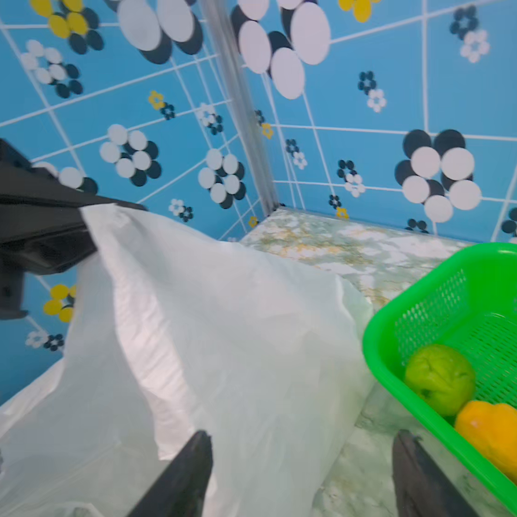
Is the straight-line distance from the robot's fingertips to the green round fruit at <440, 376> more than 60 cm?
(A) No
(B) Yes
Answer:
A
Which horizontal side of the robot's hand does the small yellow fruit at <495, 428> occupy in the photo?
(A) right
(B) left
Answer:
A
